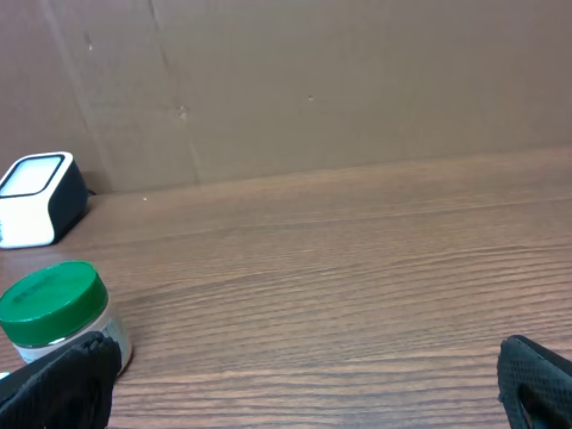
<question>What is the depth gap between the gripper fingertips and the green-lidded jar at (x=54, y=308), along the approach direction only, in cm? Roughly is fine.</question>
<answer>14 cm.</answer>
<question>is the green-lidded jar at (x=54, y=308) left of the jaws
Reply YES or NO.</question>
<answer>YES.</answer>
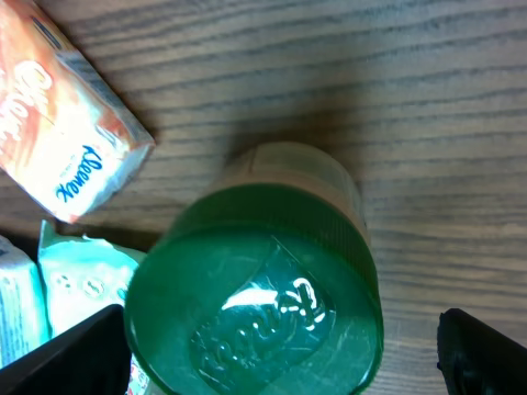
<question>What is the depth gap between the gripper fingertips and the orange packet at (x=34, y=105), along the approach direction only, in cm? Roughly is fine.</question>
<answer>6 cm.</answer>
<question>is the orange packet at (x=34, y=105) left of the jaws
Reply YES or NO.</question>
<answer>YES.</answer>
